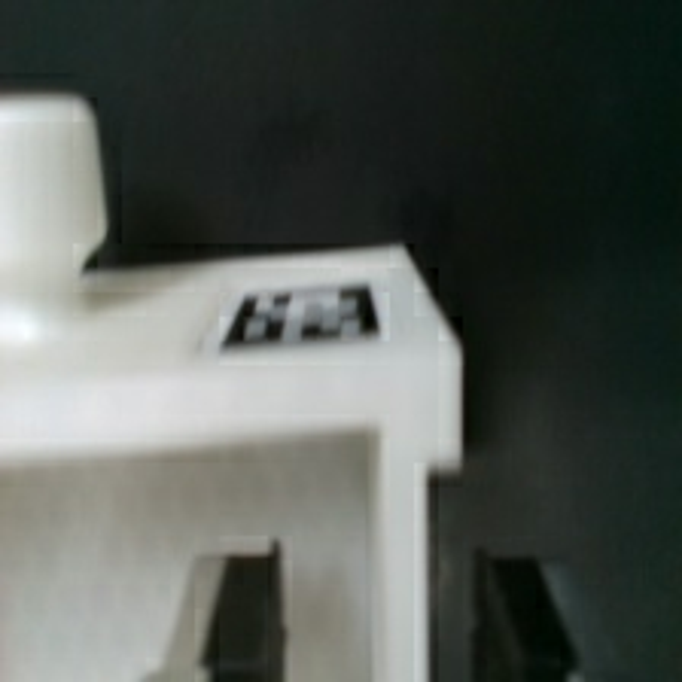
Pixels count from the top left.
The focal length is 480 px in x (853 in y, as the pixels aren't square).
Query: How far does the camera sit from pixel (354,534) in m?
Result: The depth of pixel (354,534) is 0.102 meters.
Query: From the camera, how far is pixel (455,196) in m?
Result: The camera depth at pixel (455,196) is 0.092 meters.
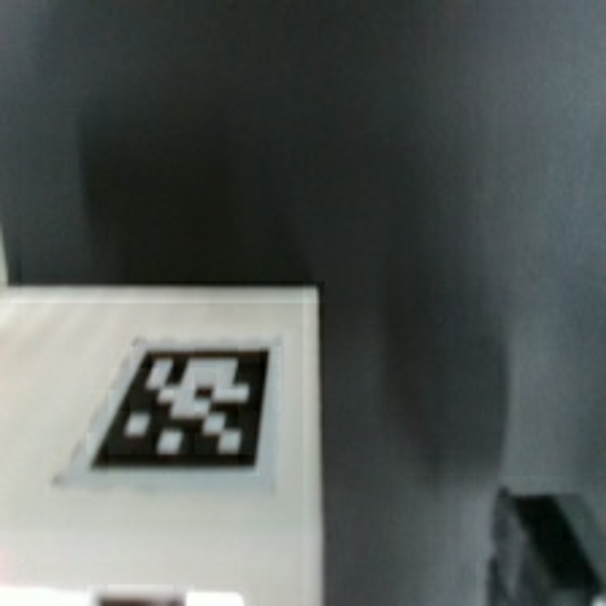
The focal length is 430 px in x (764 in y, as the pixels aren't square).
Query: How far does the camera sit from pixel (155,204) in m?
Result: The depth of pixel (155,204) is 0.080 meters.
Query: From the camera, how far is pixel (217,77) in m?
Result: The camera depth at pixel (217,77) is 0.076 meters.
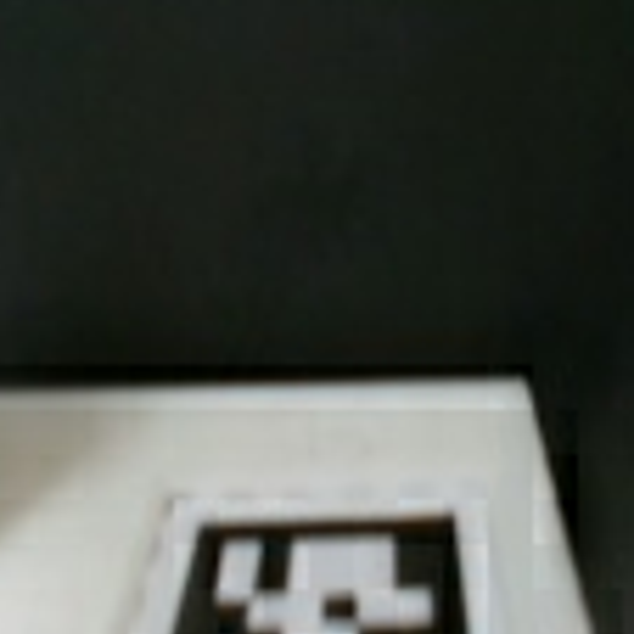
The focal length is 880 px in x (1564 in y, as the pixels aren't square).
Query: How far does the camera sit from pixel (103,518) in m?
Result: The depth of pixel (103,518) is 0.073 meters.
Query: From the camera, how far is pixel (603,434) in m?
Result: The camera depth at pixel (603,434) is 0.089 meters.
